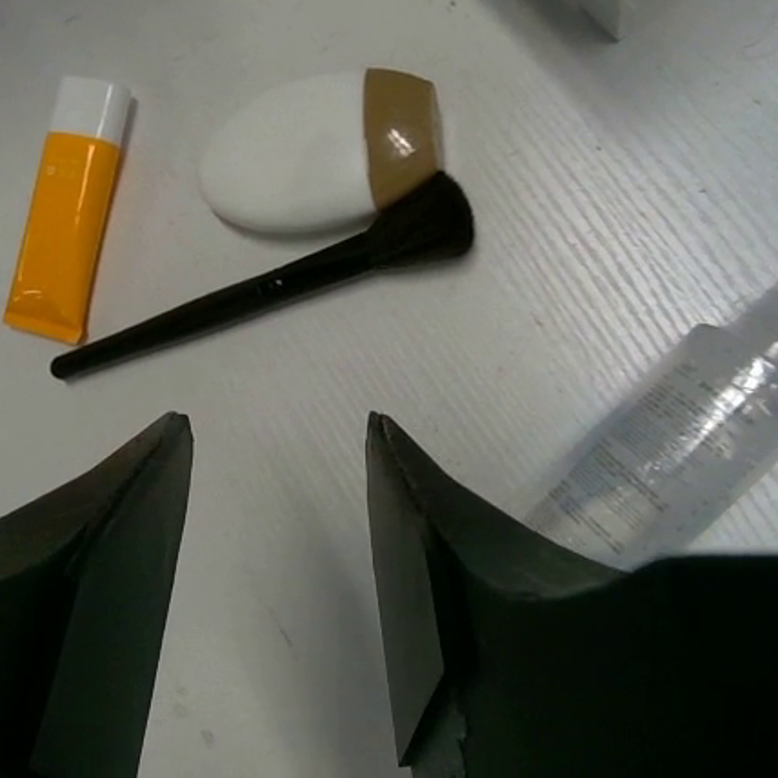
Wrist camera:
Which side of the white sponge, left or right from the camera's view, can a gripper come in from sideways with no risk of bumping the orange tube?
right
Would a right-to-left scan of this photo reach the white sponge before the orange tube?
yes
